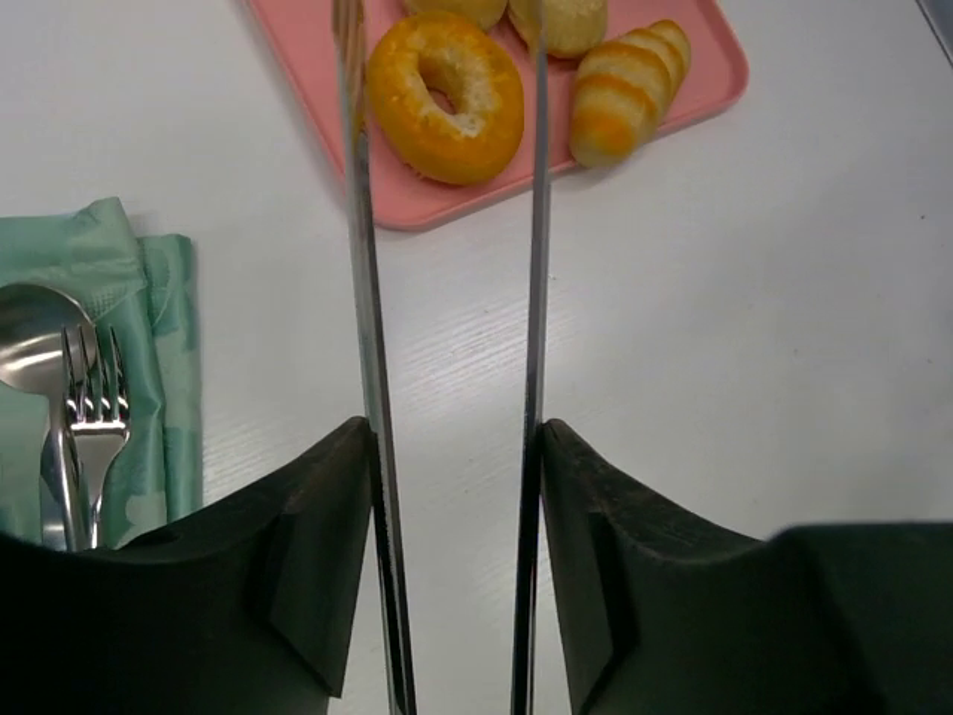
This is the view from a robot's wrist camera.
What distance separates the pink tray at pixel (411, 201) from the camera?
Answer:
approximately 334 millimeters
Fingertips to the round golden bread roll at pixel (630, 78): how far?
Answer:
approximately 279 millimeters
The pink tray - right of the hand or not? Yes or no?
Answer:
no
